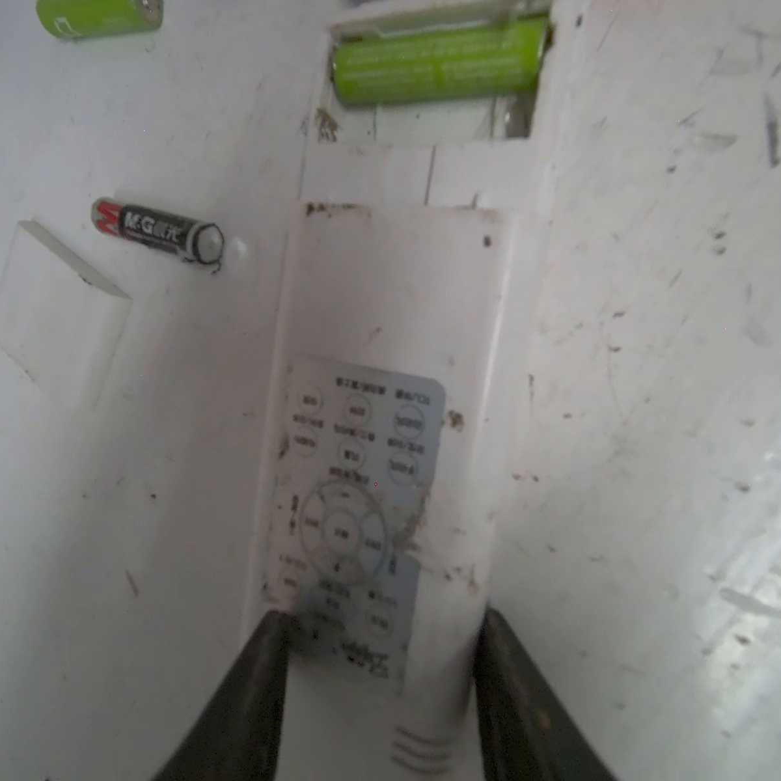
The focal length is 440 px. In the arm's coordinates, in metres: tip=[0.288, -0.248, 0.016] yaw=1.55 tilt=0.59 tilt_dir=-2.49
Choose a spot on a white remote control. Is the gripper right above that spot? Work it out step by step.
White remote control: pixel (394, 290)
Spot straight below the gripper: (377, 634)
Gap right in the image ≈ 0.008 m
Gap up in the image ≈ 0.067 m
Image right, in the arm's axes = (cos(yaw), sin(yaw)) = (cos(1.55), sin(1.55)) = (0.021, 1.000)
Image up, in the arm's axes = (-sin(yaw), cos(yaw)) = (-1.000, 0.021)
Move = gap right * image right + gap up * image up = 0.008 * (0.021, 1.000) + 0.067 * (-1.000, 0.021) = (-0.067, 0.009) m
Goal = tip + move = (0.288, -0.248) + (-0.067, 0.009) = (0.221, -0.239) m
Distance to move = sqrt((-0.067)^2 + 0.009^2) = 0.068 m
Lined up (within 0.02 m)? 0.068 >= 0.02, so no
